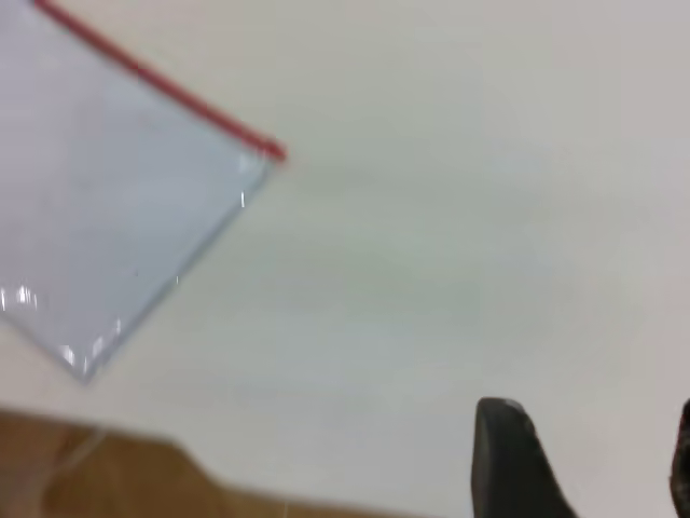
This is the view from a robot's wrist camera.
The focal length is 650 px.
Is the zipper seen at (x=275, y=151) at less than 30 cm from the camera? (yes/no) no
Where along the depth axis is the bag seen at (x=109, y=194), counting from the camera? 51.2 cm
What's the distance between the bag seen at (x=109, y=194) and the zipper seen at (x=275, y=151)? 13.3 cm
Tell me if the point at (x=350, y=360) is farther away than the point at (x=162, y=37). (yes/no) no
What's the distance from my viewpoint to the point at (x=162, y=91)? 54.8 cm
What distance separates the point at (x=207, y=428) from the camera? 44.2 cm
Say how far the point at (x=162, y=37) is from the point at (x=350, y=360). 33.1 cm
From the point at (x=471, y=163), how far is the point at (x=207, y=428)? 28.3 cm
